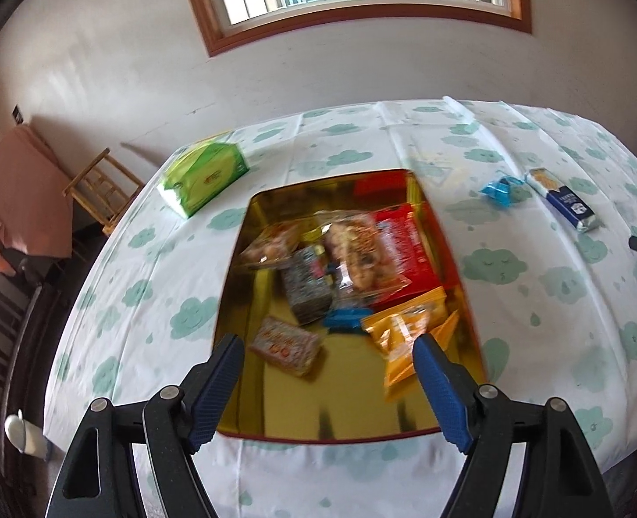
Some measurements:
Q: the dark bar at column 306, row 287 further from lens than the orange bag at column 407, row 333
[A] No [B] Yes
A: [B] Yes
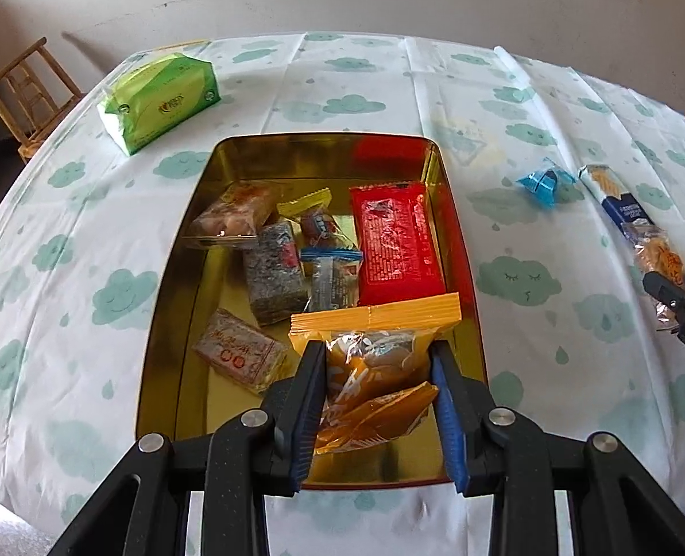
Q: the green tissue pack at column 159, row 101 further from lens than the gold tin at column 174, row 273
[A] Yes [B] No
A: [A] Yes
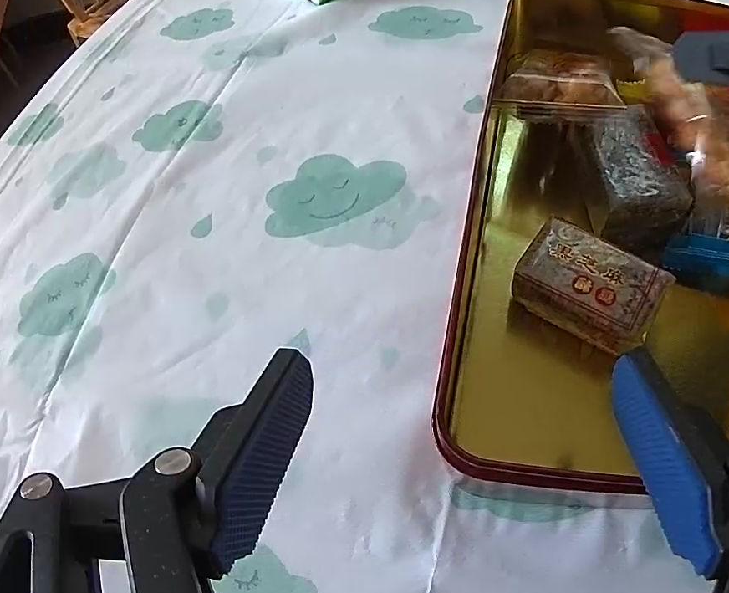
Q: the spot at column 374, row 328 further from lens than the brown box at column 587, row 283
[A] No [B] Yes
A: [B] Yes
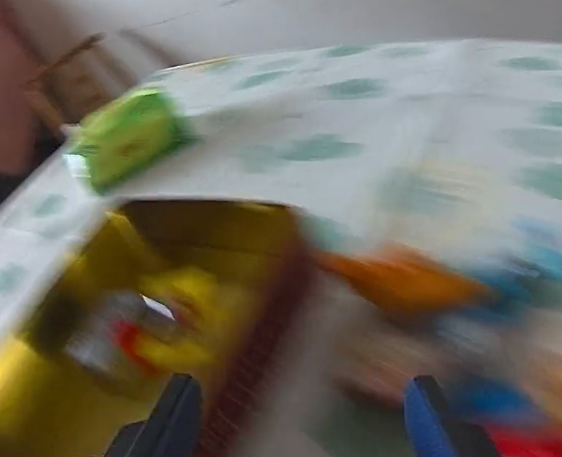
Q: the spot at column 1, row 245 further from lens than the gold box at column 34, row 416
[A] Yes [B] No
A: [A] Yes
